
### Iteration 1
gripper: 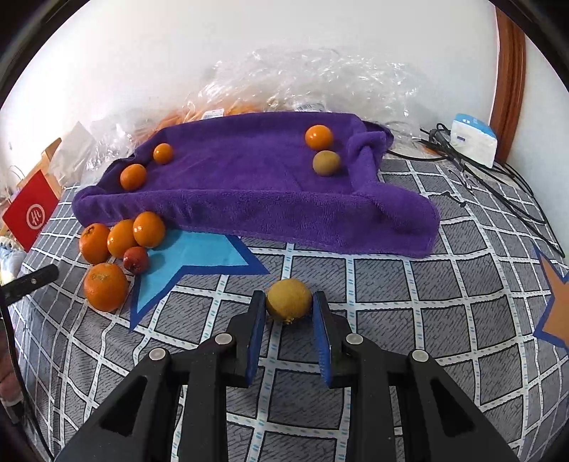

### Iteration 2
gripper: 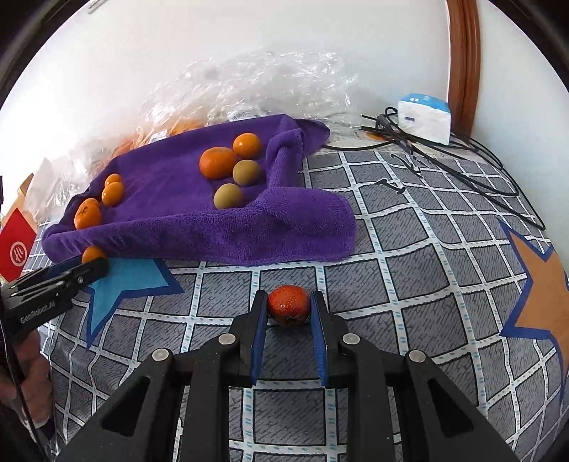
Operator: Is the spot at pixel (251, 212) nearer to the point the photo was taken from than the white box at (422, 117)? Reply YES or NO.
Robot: YES
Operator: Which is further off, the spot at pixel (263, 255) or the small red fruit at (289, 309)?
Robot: the spot at pixel (263, 255)
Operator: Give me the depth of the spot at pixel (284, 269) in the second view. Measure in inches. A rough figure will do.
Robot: 6 inches
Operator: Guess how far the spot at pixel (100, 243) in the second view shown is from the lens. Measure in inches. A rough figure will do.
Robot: 6 inches
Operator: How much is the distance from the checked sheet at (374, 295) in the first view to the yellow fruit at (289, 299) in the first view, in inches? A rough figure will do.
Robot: 2 inches
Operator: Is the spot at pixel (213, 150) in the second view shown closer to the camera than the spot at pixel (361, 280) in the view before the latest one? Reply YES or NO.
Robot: NO
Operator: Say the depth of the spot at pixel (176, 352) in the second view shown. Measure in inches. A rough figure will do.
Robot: 4 inches
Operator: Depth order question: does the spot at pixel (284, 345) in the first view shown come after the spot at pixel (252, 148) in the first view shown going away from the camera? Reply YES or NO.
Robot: NO
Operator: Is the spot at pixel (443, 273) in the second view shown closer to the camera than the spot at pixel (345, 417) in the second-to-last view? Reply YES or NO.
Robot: NO
